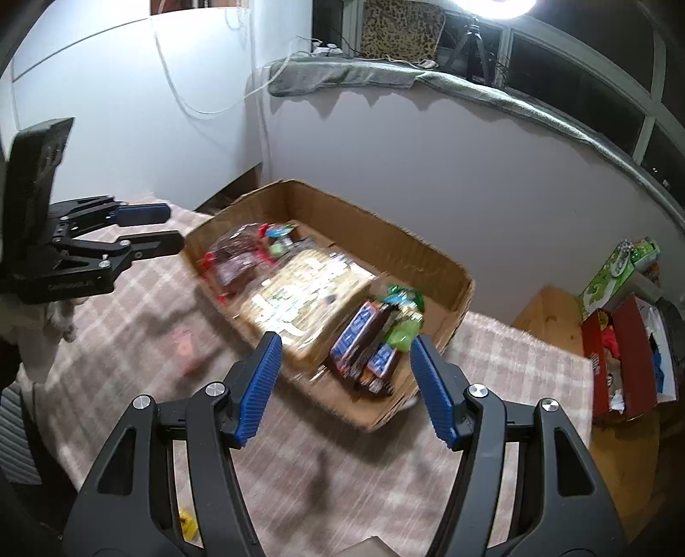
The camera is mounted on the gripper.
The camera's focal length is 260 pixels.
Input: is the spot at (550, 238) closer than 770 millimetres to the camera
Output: Yes
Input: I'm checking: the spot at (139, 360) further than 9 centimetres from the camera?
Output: Yes
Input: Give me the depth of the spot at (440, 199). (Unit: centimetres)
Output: Maybe 61.9 centimetres.
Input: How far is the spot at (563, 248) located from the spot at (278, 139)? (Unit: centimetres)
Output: It's about 86.5 centimetres.
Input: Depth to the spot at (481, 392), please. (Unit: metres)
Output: It's roughly 0.070 metres from the lens.
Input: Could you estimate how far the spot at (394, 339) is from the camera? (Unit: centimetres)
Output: 21.0 centimetres or so.
